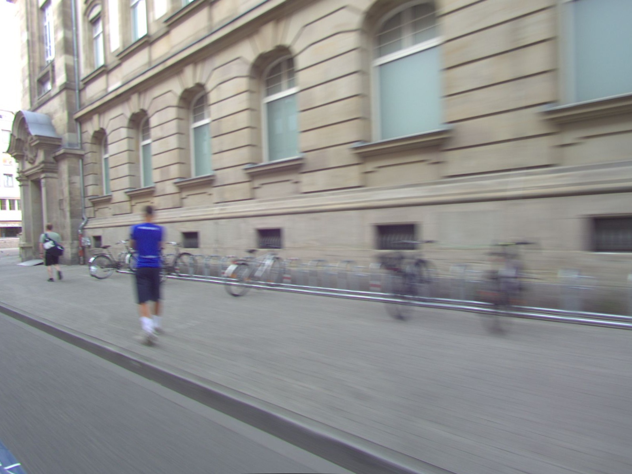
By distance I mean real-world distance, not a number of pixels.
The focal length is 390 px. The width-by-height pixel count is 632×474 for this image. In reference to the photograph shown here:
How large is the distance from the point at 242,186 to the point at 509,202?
649 cm

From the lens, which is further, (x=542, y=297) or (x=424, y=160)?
(x=424, y=160)

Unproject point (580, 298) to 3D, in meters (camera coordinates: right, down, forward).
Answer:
(3.66, 0.82, 5.71)

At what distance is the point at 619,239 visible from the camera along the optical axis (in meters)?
5.77

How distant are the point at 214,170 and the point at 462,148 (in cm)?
690

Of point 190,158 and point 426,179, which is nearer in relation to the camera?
point 426,179

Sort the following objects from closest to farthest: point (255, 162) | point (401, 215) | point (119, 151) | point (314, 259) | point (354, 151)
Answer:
point (401, 215) < point (354, 151) < point (314, 259) < point (255, 162) < point (119, 151)

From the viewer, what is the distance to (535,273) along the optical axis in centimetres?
601

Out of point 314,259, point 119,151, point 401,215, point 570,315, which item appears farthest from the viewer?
point 119,151

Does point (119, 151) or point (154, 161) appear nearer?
point (154, 161)

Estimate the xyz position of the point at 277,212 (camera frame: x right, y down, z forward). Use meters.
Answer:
(-0.93, -0.56, 9.28)

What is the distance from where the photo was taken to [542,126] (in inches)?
244

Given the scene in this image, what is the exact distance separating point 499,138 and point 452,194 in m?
1.11

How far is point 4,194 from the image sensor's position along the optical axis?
56.0 meters

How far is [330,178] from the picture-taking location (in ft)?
28.3

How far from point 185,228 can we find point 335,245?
5.50 metres

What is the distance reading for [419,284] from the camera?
6238 millimetres

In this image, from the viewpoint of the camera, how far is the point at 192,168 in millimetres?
12567

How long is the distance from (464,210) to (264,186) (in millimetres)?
5083

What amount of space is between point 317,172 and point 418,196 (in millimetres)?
2524

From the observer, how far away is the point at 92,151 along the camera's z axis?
54.1 ft

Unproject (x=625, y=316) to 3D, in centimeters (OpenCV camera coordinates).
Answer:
(391, 99, 524)

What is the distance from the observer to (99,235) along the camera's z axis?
1545 cm
